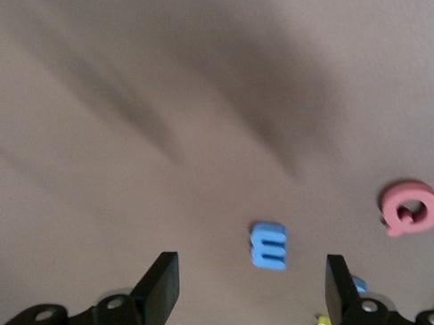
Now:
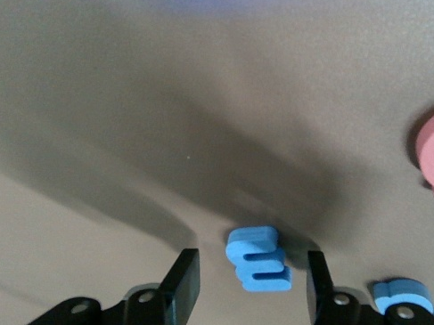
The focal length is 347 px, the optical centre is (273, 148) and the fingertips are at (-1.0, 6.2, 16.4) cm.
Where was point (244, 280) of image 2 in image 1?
[255, 257]
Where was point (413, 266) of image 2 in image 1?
[365, 270]
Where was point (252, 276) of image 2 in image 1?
[261, 255]
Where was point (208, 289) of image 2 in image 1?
[225, 259]
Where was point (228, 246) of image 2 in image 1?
[253, 231]
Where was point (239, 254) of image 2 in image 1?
[259, 238]
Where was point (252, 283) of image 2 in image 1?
[260, 260]
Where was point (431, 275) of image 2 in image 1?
[374, 278]
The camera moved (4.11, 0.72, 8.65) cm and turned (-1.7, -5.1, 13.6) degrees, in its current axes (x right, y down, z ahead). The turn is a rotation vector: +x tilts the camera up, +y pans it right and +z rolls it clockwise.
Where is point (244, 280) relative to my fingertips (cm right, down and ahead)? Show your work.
Match in image 1: (255, 257)
Lens distortion: small
Without the rotation = (255, 257) rotated by (1.7, 5.1, -13.6) degrees = (310, 244)
Shift in x = 310 − 244 = 66 px
Pixels from centre = 310 − 273 = 37 px
Depth = (focal length × move right − pixels from centre × move ahead) / shift = (347 × 4.11 − 37 × 8.65) / 66 = (1426.17 − 320.05) / 66 = 1106.12 / 66 = 16.8 cm
Right of the camera = (x − centre x) × depth / focal length = (244 − 273) × 16.8 / 347 = -1.4 cm
Down from the camera = (y − centre y) × depth / focal length = (280 − 148) × 16.8 / 347 = 6.4 cm
From the fingertips = (right, down, depth) − fingertips = (-1.4, 6.4, 16.8) − (-1.0, 6.2, 16.4) = (-0.4, 0.2, 0.4) cm
Would the fingertips close on that exact spot? yes
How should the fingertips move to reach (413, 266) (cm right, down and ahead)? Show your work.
Match in image 1: (365, 270)
Lens distortion: small
Without the rotation = (365, 270) rotated by (1.7, 5.1, -13.6) degrees = (424, 233)
Shift in y = 233 − 266 = -33 px
Pixels from centre = 233 − 148 = 85 px
Depth = (focal length × move down − pixels from centre × move ahead) / shift = (347 × 0.72 − 85 × 8.65) / (-33) = (249.84 − 735.25) / (-33) = -485.41 / (-33) = 14.7 cm
Right of the camera = (x − centre x) × depth / focal length = (413 − 273) × 14.7 / 347 = 5.9 cm
Down from the camera = (y − centre y) × depth / focal length = (266 − 148) × 14.7 / 347 = 5.0 cm
From the fingertips = (right, down, depth) − fingertips = (5.9, 5.0, 14.7) − (-1.0, 6.2, 16.4) = (6.9, -1.2, -1.7) cm
Would the fingertips close on that exact spot? no
